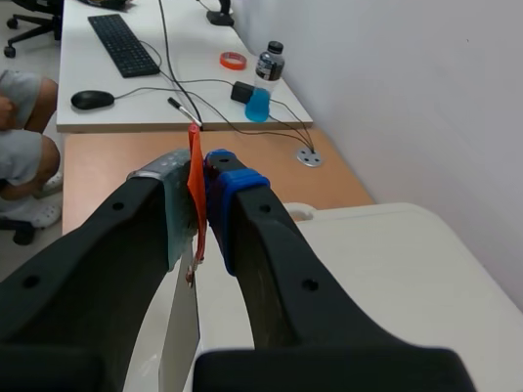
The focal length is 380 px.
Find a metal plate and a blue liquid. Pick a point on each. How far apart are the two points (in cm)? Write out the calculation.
Metal plate: pixel (311, 159), depth ≈ 99.3 cm
Blue liquid: pixel (257, 108), depth ≈ 105.3 cm
Offset in the image plane ≈ 19.4 cm
Depth offset = 105.3 - 99.3 = 6.0 cm
Straight-line distance = sqrt(offset in the image plane^2 + depth offset^2) = sqrt(19.4^2 + 6.0^2) = 20.3 cm
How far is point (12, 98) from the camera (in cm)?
110.7
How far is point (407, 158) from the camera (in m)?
0.82
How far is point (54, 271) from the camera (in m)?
0.07
